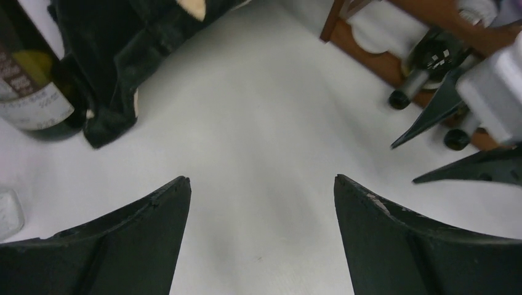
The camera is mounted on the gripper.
(1) Which way is the bottle @ (42, 99) from the gripper, left or right?
Solution: left
(2) How far is it, along the gripper's heading, from the fingertips to the bottle @ (42, 99)?
Solution: 11.6 cm
